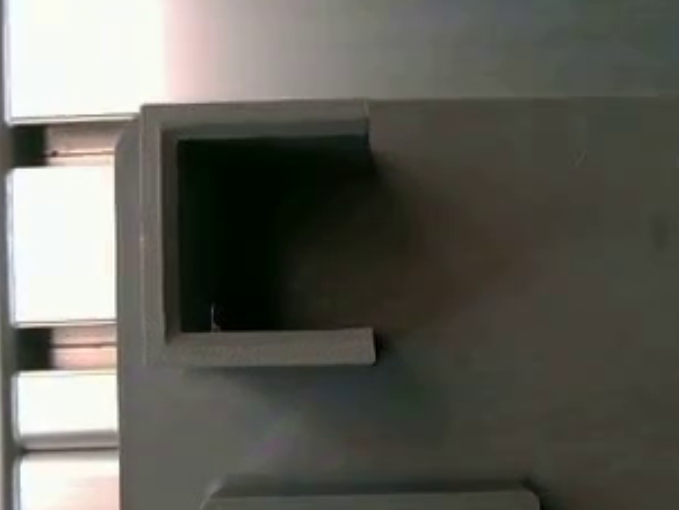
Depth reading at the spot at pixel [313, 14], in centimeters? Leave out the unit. 17.6
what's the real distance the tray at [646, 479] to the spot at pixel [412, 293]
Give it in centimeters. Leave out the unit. 5.5
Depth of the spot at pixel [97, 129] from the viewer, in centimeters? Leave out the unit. 17.9
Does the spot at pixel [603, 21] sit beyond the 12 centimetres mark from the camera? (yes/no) yes
